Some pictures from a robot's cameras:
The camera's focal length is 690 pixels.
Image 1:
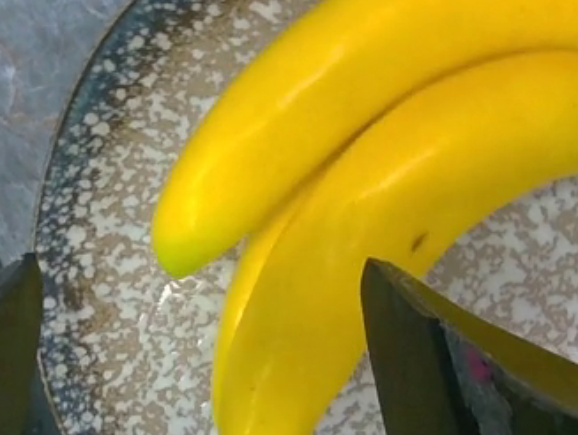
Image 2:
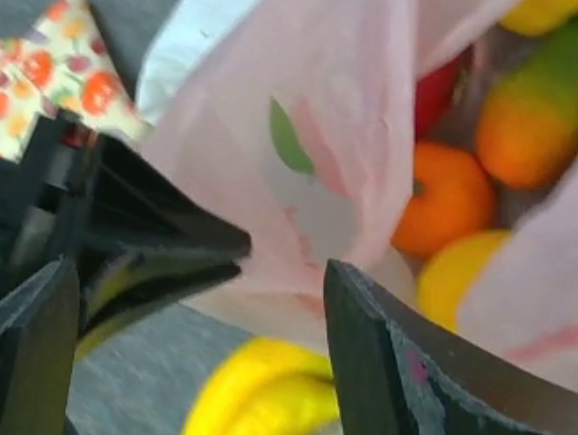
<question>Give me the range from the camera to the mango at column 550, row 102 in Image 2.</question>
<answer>40.9cm</answer>
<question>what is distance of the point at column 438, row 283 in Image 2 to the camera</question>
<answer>40.2cm</answer>
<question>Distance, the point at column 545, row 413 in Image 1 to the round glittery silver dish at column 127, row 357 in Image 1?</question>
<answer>19.2cm</answer>
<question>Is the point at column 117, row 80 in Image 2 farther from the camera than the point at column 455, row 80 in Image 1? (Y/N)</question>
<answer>Y</answer>
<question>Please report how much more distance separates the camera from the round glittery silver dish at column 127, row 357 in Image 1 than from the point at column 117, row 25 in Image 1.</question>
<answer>3.5cm</answer>
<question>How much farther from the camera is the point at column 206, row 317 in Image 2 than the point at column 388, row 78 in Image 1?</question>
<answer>36.5cm</answer>
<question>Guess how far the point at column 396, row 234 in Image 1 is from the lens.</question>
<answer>17.1cm</answer>
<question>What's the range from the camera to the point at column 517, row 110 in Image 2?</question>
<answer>41.8cm</answer>
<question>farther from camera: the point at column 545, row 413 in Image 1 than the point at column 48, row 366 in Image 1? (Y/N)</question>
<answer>N</answer>
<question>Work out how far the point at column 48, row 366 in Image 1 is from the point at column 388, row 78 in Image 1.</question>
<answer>15.1cm</answer>
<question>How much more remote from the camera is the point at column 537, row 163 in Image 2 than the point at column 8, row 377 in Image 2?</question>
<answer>32.1cm</answer>
